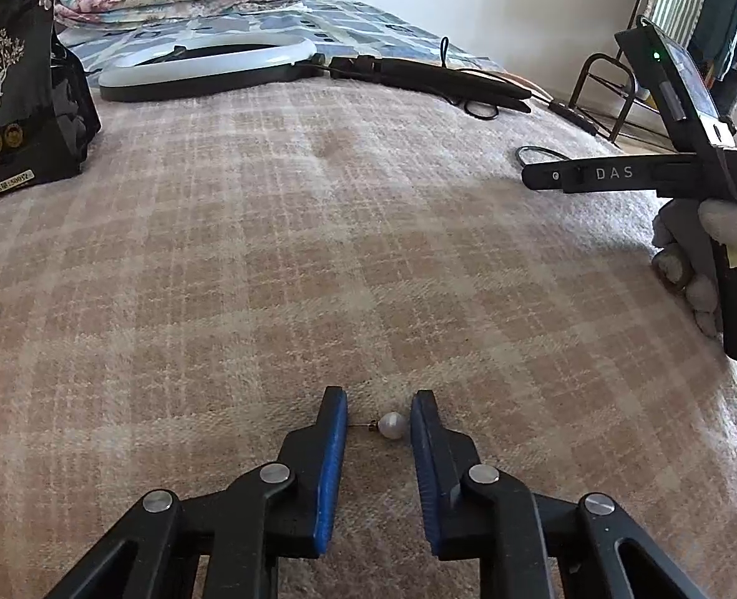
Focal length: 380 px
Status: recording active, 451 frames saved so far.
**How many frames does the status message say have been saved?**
451 frames

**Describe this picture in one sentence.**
A black gripper with blue-lined fingers is positioned around a small white bead on a thin metal pin above a brown plaid blanket, with a white ring-shaped object, a black bag and a gloved hand holding a black device also in view.

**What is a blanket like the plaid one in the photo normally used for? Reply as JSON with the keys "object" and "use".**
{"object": "plaid blanket", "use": "keeping people warm or covering a bed"}

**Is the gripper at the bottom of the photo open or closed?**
The gripper is partly open, with a small gap between its fingers.

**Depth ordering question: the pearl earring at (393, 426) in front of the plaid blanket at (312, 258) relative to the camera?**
Yes

